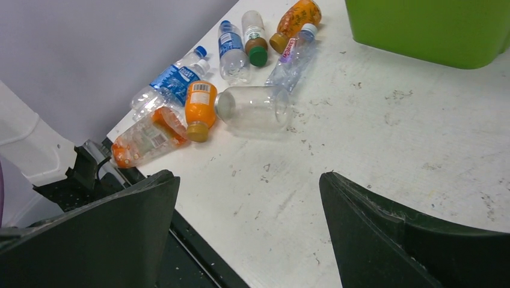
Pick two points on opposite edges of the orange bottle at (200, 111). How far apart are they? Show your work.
True span ≈ 12.3 cm
Endpoints: (200, 141), (201, 81)
Span in pixels = √((201 − 200)² + (141 − 81)²) = 60 px
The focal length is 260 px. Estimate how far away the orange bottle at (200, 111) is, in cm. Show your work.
Distance from the camera = focal length × true span ÷ span in pixels = 260 × 12.3 ÷ 60 = 53.3 cm
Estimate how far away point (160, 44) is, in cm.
74.1
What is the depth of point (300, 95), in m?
0.481
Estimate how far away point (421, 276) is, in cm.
6.2
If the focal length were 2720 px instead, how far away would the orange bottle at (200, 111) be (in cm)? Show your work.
Distance from the camera = focal length × true span ÷ span in pixels = 2720 × 12.3 ÷ 60 = 557.6 cm
